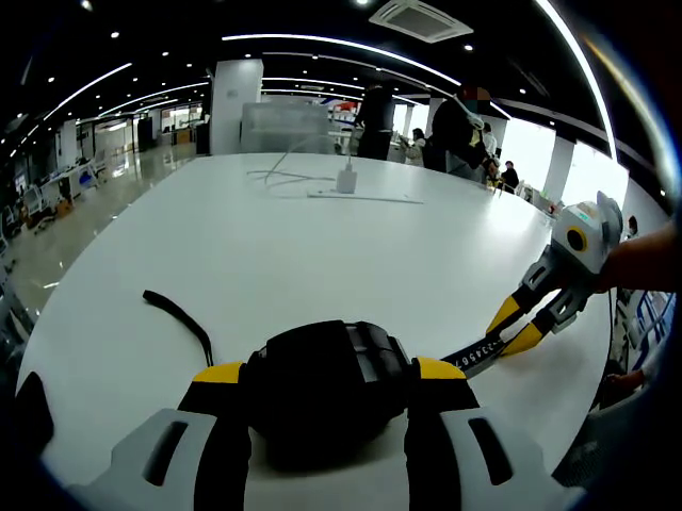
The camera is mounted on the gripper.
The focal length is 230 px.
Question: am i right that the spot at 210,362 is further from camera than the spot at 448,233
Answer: no

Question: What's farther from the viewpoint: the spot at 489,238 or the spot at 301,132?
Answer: spot at 301,132

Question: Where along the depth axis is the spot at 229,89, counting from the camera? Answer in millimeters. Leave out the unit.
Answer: 3082

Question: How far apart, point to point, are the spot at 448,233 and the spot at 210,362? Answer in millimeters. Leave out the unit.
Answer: 443

